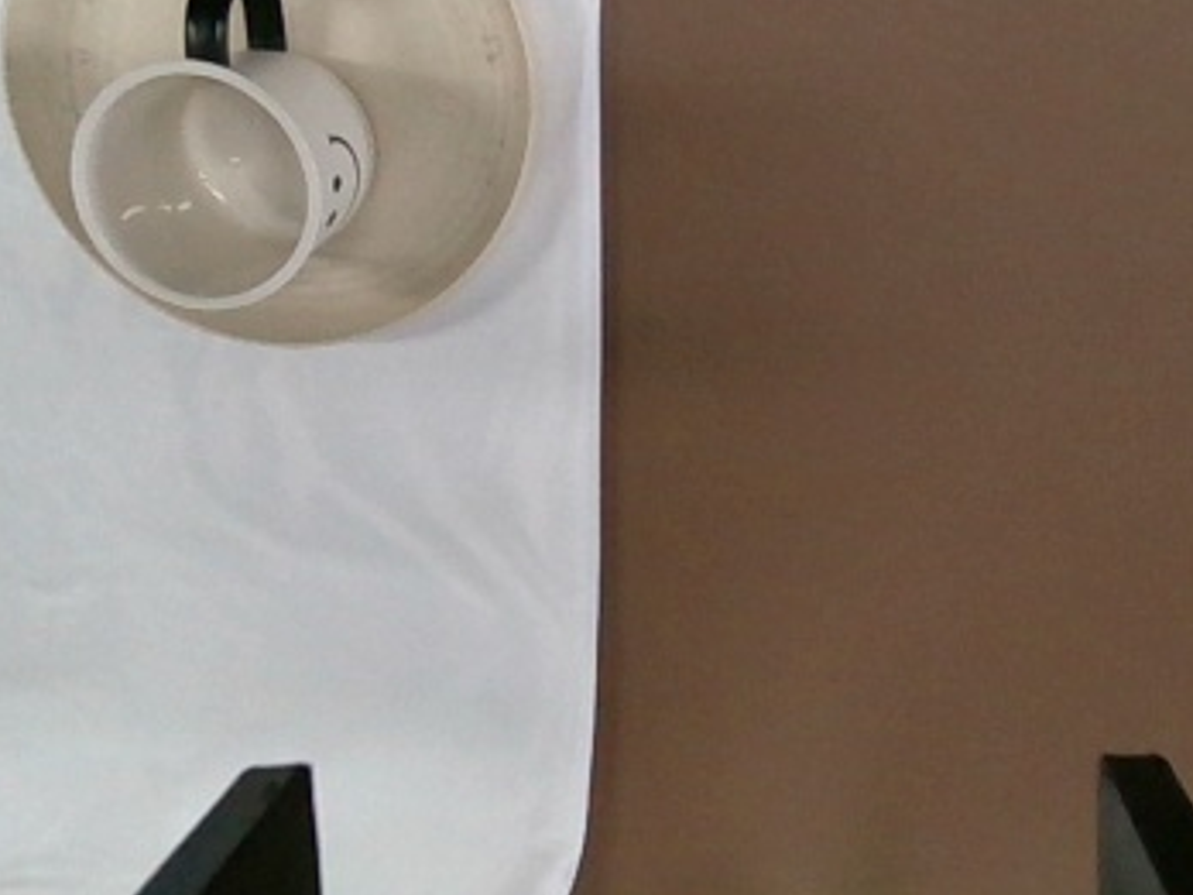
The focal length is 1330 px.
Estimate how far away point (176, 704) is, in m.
0.66
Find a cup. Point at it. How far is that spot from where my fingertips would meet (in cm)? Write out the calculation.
Where the fingertips would meet: at (709, 783), depth ≈ 16.4 cm
Cup: at (221, 166), depth ≈ 58.6 cm
Ahead = object depth − fingertip depth = 58.6 − 16.4 = 42.2 cm
Right of the fingertips ≈ -24.4 cm
Down from the fingertips ≈ -11.9 cm
Straight-line distance = √(ahead² + right² + down²) = √(42.2² + (-24.4)² + (-11.9)²) = 50.2 cm
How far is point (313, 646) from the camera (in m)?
0.65
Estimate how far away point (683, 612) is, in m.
0.65
